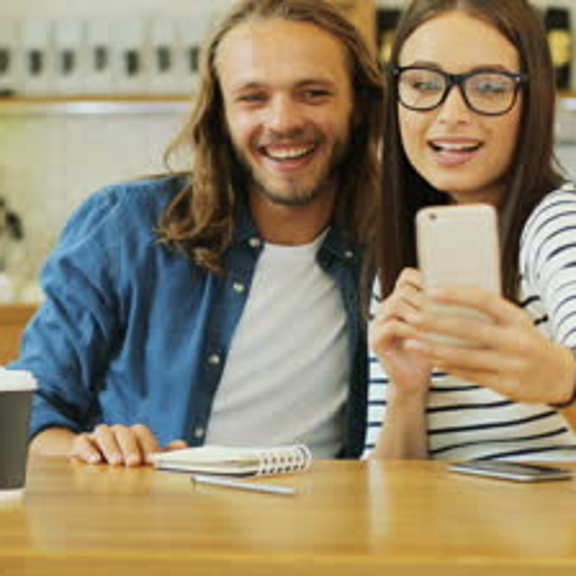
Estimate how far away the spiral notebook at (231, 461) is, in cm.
166.1
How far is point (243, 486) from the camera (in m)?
1.563
